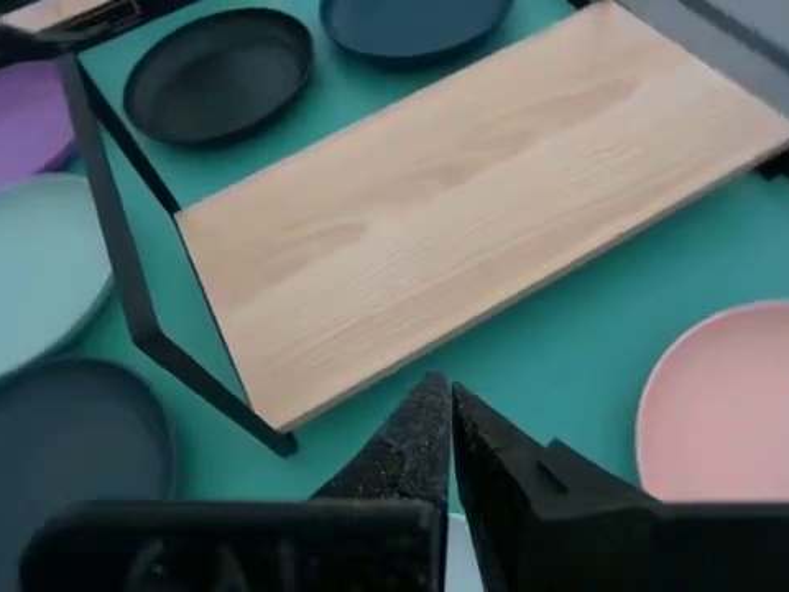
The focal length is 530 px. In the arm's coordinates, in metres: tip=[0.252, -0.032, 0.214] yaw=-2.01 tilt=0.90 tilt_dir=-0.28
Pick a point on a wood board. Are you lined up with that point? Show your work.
Wood board: pixel (370, 245)
Where the gripper would land if lowered straight down: (484, 527)
Error right in the picture ≈ -0.061 m
Error up in the picture ≈ 0.176 m
Picture right, in the arm's axes = (cos(yaw), sin(yaw)) = (cos(-2.01), sin(-2.01)) = (-0.425, -0.905)
Picture up, in the arm's axes = (-sin(yaw), cos(yaw)) = (0.905, -0.425)
Move = error right · picture right + error up · picture up = -0.061 · (-0.425, -0.905) + 0.176 · (0.905, -0.425) = (0.185, -0.020) m
New position = tip + move = (0.252, -0.032) + (0.185, -0.020) = (0.437, -0.052) m
Length of the move = √(0.185² + (-0.020)²) = 0.186 m
Lined up (within 0.02 m)? 0.186 ≥ 0.02, so no
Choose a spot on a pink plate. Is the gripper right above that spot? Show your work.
Pink plate: pixel (775, 411)
Where the gripper would land if lowered straight down: (484, 527)
Error right in the picture ≈ 0.172 m
Error up in the picture ≈ 0.058 m
Picture right, in the arm's axes = (cos(yaw), sin(yaw)) = (cos(-2.01), sin(-2.01)) = (-0.425, -0.905)
Picture up, in the arm's axes = (-sin(yaw), cos(yaw)) = (0.905, -0.425)
Move = error right · picture right + error up · picture up = 0.172 · (-0.425, -0.905) + 0.058 · (0.905, -0.425) = (-0.021, -0.180) m
New position = tip + move = (0.252, -0.032) + (-0.021, -0.180) = (0.231, -0.212) m
Length of the move = √((-0.021)² + (-0.180)²) = 0.181 m
Lined up (within 0.02 m)? 0.181 ≥ 0.02, so no
